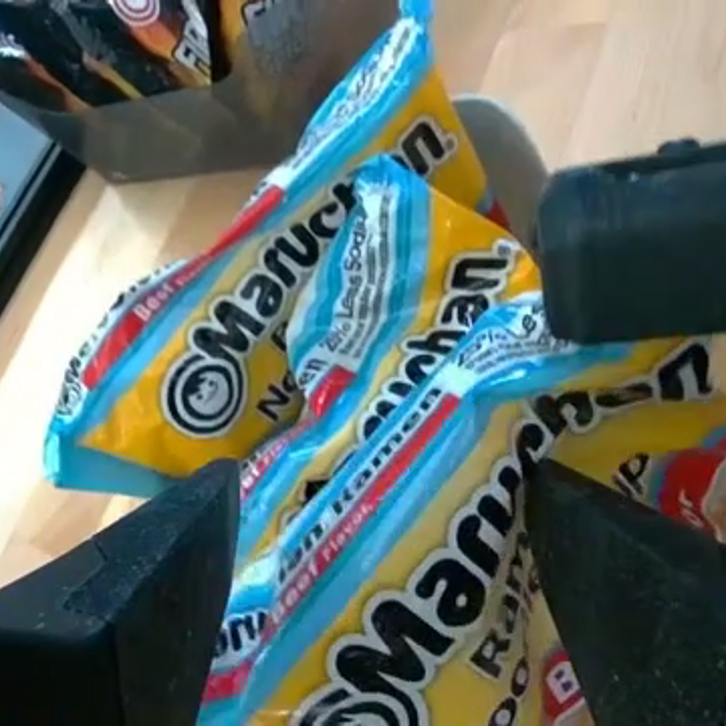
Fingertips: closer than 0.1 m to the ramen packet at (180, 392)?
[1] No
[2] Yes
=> 2
